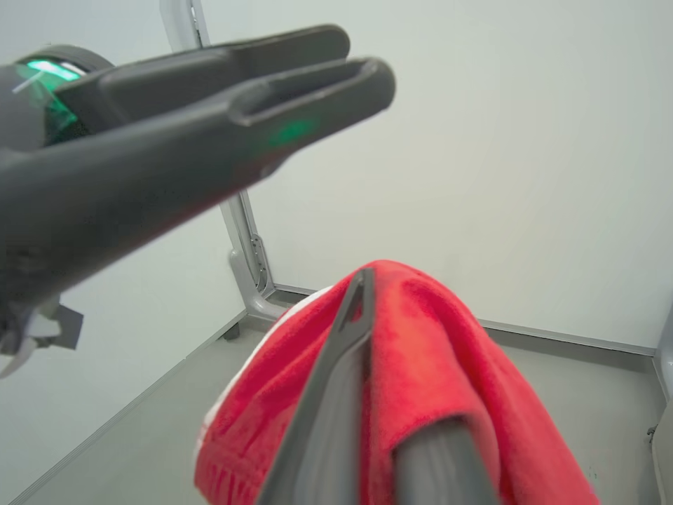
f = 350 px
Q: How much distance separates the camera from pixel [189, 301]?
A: 78.2 centimetres.
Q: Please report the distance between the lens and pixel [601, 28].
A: 44.8 centimetres.
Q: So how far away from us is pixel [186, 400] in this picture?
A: 80.6 centimetres.
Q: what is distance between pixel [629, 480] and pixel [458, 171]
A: 57.4 centimetres.
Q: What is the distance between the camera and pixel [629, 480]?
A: 47.4 centimetres.
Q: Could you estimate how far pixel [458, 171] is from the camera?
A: 63.8 centimetres.
